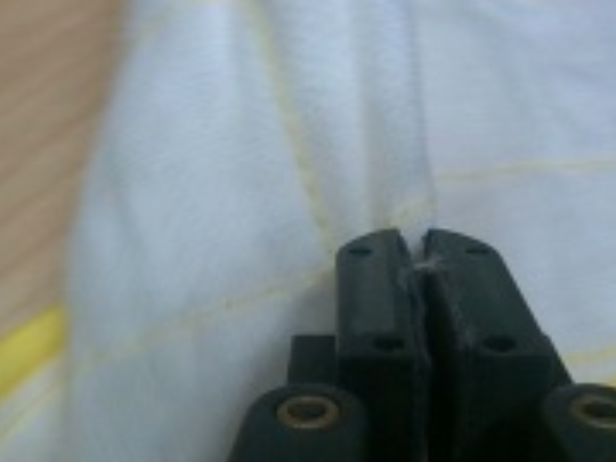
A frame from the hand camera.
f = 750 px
1. Ranking the spot at pixel (83, 207) and the spot at pixel (59, 22) by distance from the camera, which comes out farther?
The spot at pixel (59, 22)
2. Compute the depth difference, the spot at pixel (25, 210) minus the spot at pixel (326, 210). Answer in cm.
2.9cm
3. closest to cam between the spot at pixel (473, 422) and the spot at pixel (285, 162)?
The spot at pixel (473, 422)
4. need distance the spot at pixel (473, 422) to the spot at pixel (285, 162)
Answer in cm.
6.1cm
5. How far is the spot at pixel (83, 207) to the spot at pixel (511, 357)? Answer in cm.
8.6cm
